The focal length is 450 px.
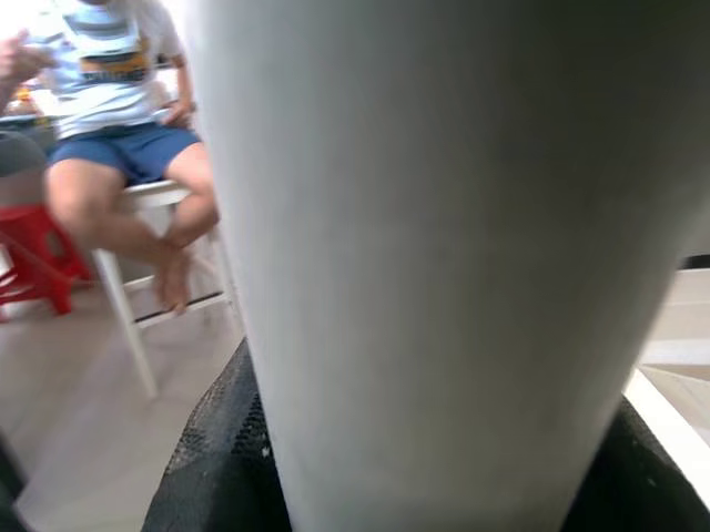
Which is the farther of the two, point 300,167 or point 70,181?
point 70,181

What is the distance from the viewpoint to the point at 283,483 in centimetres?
6.5

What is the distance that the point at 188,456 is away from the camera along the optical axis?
61 mm

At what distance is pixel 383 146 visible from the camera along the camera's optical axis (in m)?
0.046

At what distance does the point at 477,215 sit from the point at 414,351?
18 millimetres

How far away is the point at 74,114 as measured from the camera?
3.767 ft

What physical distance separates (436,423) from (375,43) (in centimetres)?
4.6

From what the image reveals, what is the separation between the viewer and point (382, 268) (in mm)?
51

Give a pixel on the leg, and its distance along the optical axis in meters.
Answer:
[444,254], 0.049 meters

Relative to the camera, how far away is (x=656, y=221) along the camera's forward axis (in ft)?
0.160

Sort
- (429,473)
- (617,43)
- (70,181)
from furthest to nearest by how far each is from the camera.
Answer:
(70,181) → (429,473) → (617,43)

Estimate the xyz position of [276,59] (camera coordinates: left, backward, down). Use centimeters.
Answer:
(0.8, -4.6, -2.1)

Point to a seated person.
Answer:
[122,99]

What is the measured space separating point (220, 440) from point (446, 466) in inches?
1.24

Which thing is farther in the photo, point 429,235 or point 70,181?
point 70,181

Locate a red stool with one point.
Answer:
(32, 254)

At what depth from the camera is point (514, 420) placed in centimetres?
5.8

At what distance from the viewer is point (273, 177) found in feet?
0.170

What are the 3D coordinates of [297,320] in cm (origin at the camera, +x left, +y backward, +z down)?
(0.7, -5.8, 0.8)
